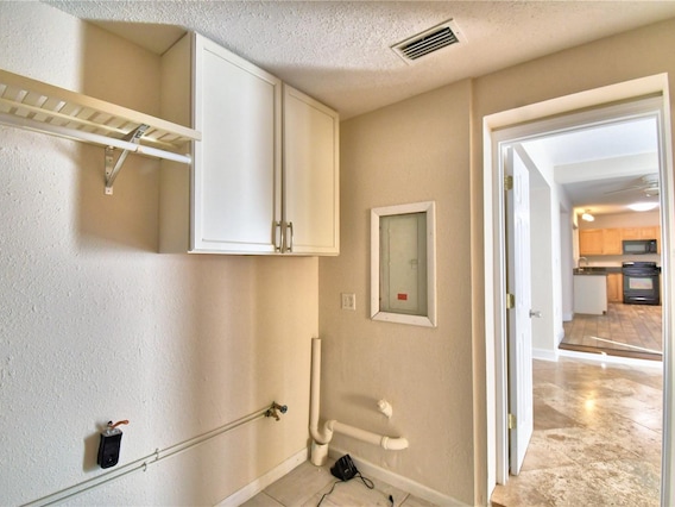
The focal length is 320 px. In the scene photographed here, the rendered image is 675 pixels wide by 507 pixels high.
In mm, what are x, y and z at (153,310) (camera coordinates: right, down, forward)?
(-867, 267, 1493)

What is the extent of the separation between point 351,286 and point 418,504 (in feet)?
4.38

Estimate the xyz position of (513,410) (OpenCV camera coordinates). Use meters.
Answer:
(1.08, 0.96, 1.95)

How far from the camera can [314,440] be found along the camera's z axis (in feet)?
7.36

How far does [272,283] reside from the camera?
6.70 ft

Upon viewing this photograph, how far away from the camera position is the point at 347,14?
4.29 feet

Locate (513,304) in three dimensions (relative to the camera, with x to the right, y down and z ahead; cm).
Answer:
(109, 31, 198)

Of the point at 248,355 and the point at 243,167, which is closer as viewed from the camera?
the point at 243,167

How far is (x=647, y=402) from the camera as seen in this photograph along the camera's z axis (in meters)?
3.14

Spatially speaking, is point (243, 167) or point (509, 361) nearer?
point (243, 167)

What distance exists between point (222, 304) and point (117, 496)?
0.92 meters

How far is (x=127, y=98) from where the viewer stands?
4.71 feet

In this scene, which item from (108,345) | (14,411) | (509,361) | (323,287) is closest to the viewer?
(14,411)

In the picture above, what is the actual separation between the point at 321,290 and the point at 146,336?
1.20 meters

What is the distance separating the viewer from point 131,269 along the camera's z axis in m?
1.42

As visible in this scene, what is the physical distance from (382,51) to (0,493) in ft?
7.65

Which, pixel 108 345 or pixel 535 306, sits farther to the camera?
pixel 535 306

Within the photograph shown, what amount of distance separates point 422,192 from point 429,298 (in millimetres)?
642

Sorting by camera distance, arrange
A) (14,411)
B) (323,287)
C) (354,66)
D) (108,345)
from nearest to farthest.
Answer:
1. (14,411)
2. (108,345)
3. (354,66)
4. (323,287)

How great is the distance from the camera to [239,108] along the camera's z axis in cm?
152

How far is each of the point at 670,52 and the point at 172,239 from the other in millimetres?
2259

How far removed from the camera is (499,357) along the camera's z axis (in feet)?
6.10

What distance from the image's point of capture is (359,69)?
1688 mm
